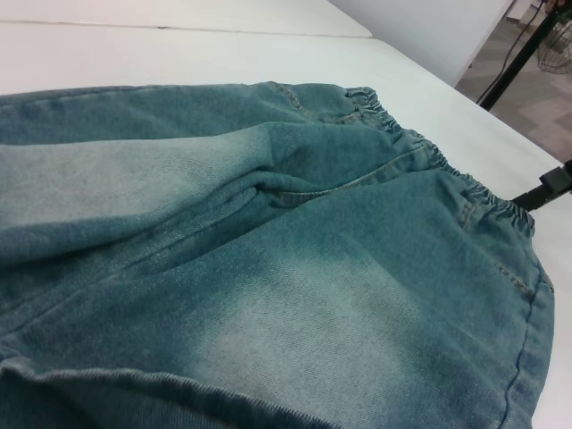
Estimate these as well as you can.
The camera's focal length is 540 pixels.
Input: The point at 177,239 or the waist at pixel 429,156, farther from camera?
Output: waist at pixel 429,156
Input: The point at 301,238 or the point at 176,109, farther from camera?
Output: point at 176,109
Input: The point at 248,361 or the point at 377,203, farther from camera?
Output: point at 377,203
